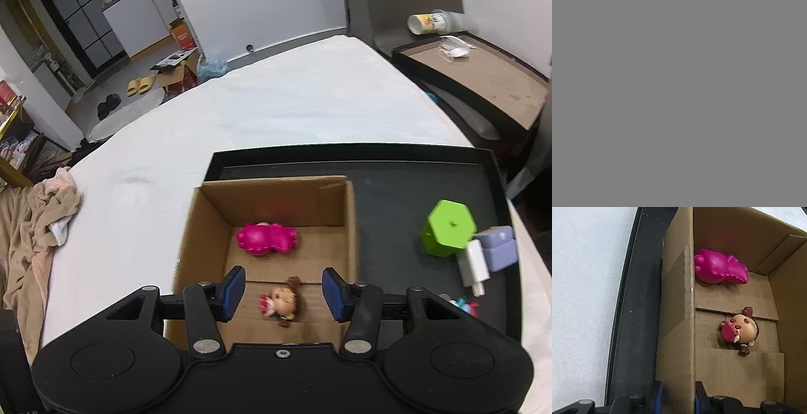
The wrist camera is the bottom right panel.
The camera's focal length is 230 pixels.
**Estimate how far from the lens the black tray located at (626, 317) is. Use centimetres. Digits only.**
22.8

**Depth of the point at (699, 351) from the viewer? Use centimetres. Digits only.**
21.8

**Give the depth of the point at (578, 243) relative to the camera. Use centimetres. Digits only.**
25.6

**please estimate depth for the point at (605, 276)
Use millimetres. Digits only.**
246

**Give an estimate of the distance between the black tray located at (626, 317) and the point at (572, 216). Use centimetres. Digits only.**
16.9

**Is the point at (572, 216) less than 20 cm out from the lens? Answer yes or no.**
no

